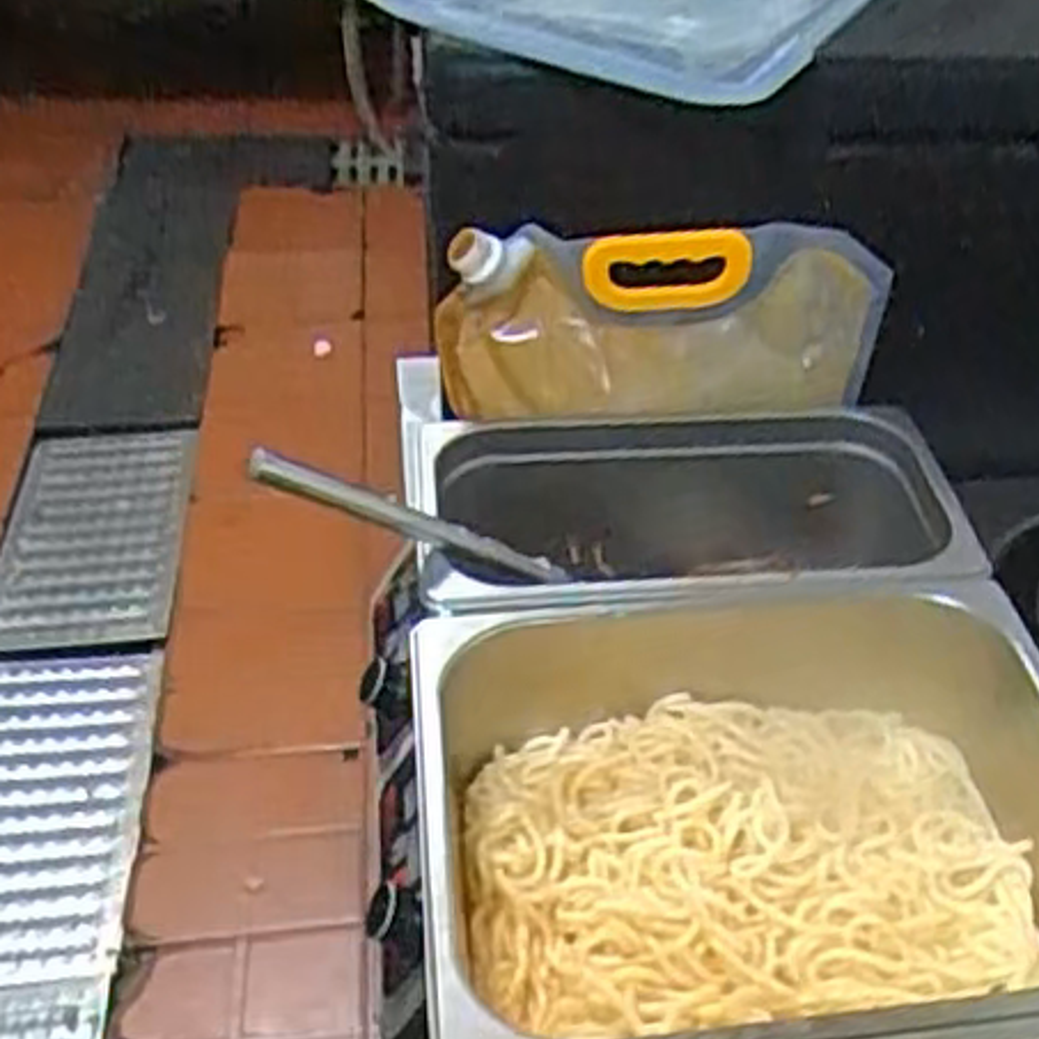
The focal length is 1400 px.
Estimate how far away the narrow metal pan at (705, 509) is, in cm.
86.6
